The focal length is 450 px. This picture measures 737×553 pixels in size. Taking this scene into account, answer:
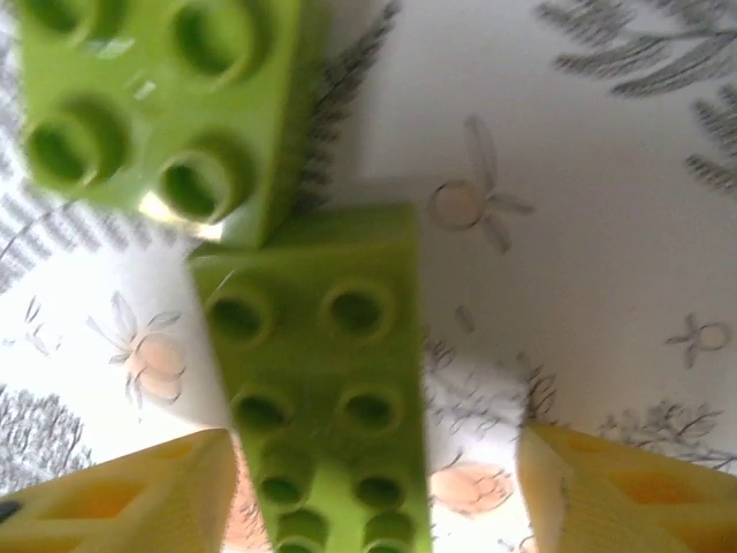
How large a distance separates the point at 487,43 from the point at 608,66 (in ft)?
0.057

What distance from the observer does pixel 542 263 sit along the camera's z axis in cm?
7.6

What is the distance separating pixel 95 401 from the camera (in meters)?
0.100

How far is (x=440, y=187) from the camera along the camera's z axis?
72mm

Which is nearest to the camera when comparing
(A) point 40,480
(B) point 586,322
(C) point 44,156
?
(C) point 44,156

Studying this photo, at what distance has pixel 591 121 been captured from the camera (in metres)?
0.066

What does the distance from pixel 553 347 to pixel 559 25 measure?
0.053 m

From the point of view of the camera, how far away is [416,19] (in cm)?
6.3

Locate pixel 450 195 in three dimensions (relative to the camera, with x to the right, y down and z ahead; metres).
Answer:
(0.013, -0.013, 0.073)

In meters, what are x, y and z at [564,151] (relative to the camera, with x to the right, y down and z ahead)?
(0.030, -0.019, 0.068)

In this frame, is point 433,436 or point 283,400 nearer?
point 283,400

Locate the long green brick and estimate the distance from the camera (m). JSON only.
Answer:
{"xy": [317, 380], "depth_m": 0.068}

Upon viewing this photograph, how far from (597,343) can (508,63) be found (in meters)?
0.051

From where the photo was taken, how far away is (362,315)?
0.205 feet

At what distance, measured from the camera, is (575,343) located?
8.2 cm

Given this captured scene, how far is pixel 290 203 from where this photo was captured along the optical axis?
71 mm

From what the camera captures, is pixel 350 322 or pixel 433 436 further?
pixel 433 436

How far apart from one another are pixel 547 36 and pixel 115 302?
88 millimetres

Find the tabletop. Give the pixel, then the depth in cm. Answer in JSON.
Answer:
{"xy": [599, 207], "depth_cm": 7.1}
